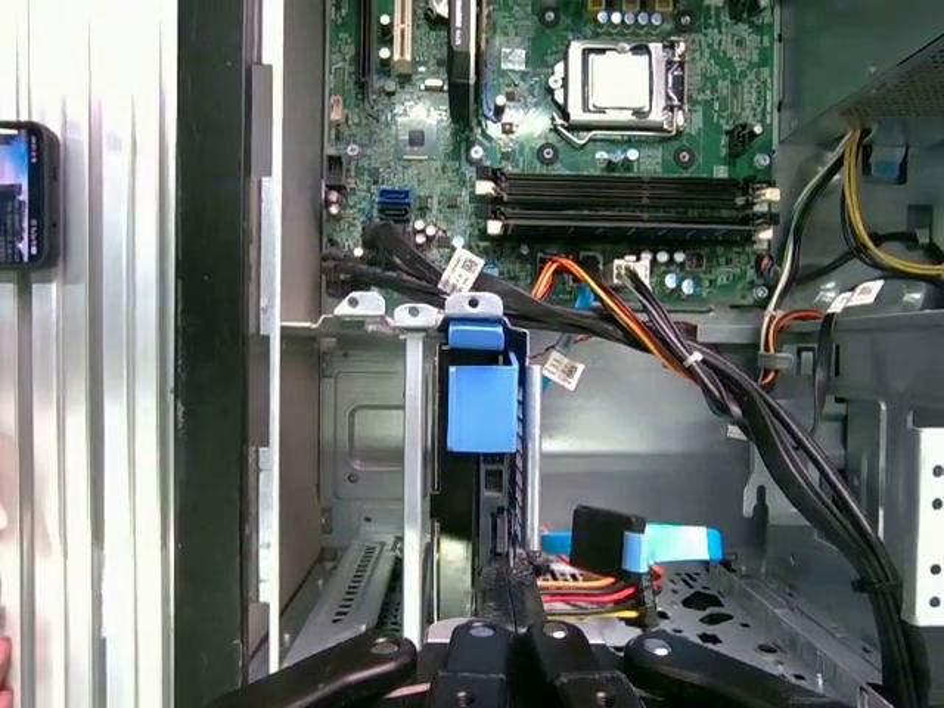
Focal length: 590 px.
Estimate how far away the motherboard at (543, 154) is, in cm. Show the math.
Real size: about 24.3 cm
Opposite edges: (326, 154), (773, 154)
Size in the image = 773 - 326 = 447 px
Depth = focal length * real size / size in the image = 590 * 24.3 / 447 = 32.1 cm
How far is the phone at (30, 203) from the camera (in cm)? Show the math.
Real size: about 7.8 cm
Opposite edges: (30, 123), (30, 267)
Size in the image = 267 - 123 = 144 px
Depth = focal length * real size / size in the image = 590 * 7.8 / 144 = 32.0 cm
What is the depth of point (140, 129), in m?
0.33
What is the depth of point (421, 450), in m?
0.18
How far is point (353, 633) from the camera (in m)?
0.21
